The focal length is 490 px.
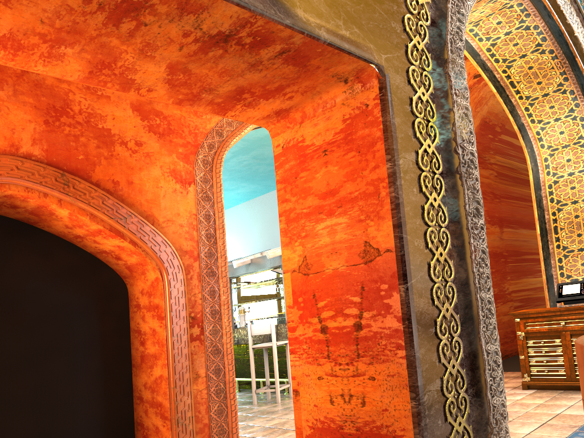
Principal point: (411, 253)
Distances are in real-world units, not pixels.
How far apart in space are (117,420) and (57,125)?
117 inches

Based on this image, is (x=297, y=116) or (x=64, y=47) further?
(x=297, y=116)

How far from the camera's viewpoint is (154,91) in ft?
9.15

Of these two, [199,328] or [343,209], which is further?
[199,328]

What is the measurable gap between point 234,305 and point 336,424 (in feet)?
32.6

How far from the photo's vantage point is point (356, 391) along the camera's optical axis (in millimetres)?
2945

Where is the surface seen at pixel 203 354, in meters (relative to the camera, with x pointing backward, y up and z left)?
(-5.04, -1.04, 2.11)

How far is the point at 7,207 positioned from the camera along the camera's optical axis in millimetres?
4354

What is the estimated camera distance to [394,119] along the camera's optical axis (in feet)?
9.33

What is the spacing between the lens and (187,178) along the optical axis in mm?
5173

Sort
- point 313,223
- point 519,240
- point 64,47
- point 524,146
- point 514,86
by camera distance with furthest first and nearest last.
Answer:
point 519,240 > point 524,146 > point 514,86 > point 313,223 > point 64,47

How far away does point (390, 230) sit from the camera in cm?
279

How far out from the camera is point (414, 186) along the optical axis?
9.50 ft

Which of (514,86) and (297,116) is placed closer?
(297,116)

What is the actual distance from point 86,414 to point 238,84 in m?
3.96

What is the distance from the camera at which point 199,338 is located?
5.03 m

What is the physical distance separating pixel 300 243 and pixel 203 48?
1.33m

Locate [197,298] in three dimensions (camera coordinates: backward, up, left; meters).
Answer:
(-5.07, -0.47, 2.20)

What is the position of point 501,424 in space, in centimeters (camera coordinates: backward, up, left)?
(-305, -107, -60)

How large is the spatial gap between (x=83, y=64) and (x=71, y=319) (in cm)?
340

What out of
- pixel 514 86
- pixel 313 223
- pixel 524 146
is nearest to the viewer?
pixel 313 223

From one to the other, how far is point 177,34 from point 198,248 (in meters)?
3.24

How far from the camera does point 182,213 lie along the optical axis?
16.7ft
